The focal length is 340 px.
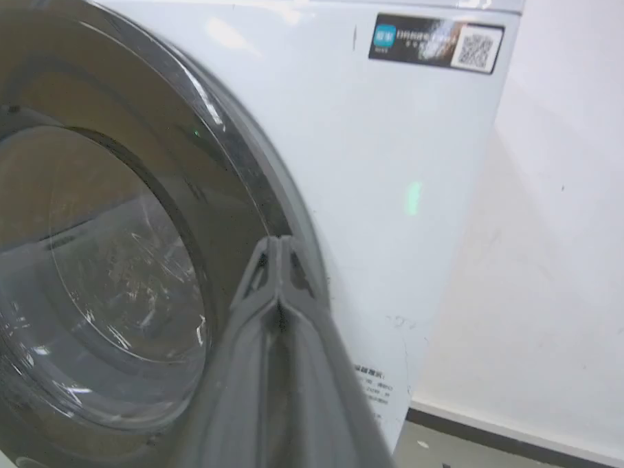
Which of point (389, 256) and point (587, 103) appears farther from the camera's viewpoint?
point (587, 103)

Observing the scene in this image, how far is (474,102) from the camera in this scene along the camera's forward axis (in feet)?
0.589

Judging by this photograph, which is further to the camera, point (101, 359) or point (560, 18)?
point (560, 18)

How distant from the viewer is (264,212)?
0.183 meters

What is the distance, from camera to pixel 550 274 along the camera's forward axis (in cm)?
67.8

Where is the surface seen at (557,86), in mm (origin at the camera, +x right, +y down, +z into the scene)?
(411, -247, 591)

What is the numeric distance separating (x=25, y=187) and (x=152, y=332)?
0.187 metres

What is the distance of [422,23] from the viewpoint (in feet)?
0.576

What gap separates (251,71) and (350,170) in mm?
84

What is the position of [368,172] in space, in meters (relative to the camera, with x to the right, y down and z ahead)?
(0.032, -0.035, 0.199)

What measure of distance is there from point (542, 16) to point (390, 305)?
0.627 meters

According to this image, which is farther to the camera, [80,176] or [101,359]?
[101,359]

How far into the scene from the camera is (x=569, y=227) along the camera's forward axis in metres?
0.648

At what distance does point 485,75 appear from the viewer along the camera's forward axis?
0.176 meters

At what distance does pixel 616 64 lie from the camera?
56.7cm

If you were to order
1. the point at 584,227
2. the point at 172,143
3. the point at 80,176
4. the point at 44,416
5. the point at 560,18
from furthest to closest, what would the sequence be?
the point at 584,227
the point at 560,18
the point at 44,416
the point at 80,176
the point at 172,143

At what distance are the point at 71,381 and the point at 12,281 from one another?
12.9cm

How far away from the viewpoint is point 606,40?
0.561m

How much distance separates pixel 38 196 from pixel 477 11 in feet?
1.230

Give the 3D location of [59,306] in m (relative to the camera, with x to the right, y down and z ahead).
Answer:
(-0.281, 0.081, 0.343)

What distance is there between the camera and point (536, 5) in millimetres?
567

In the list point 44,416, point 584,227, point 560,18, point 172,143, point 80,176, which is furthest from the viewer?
point 584,227

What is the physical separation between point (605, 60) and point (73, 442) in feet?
2.987
